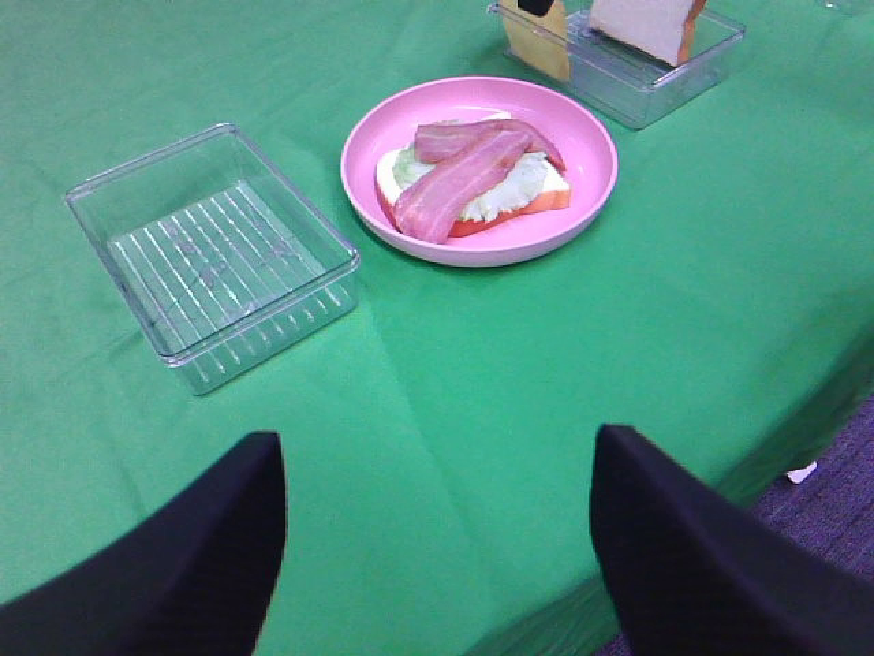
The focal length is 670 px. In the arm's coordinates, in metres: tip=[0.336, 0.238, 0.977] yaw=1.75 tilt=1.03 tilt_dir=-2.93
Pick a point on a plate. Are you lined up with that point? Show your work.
Plate: at (523, 238)
Going straight down, the gripper lands: below the image
Error right in the image ~ 0.060 m
Error up in the image ~ 0.290 m
Image right, in the arm's axes = (cos(yaw), sin(yaw)) = (cos(1.75), sin(1.75)) = (-0.178, 0.984)
Image up, in the arm's axes = (-sin(yaw), cos(yaw)) = (-0.984, -0.178)
Move = error right * image right + error up * image up = 0.060 * (-0.178, 0.984) + 0.290 * (-0.984, -0.178) = (-0.296, 0.007) m
Target = tip + move = (0.336, 0.238) + (-0.296, 0.007) = (0.040, 0.245) m
Length of the move = sqrt((-0.296)**2 + 0.007**2) = 0.296 m
Lined up (within 0.02 m)? 0.296 >= 0.02, so no
